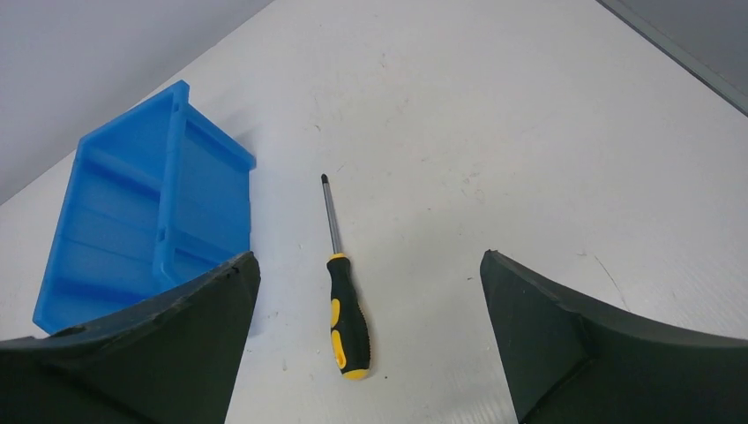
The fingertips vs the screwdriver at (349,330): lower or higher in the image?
higher
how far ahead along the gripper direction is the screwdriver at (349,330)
3.7 cm
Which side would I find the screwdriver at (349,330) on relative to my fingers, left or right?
left
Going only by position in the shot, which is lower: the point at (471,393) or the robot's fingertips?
the point at (471,393)
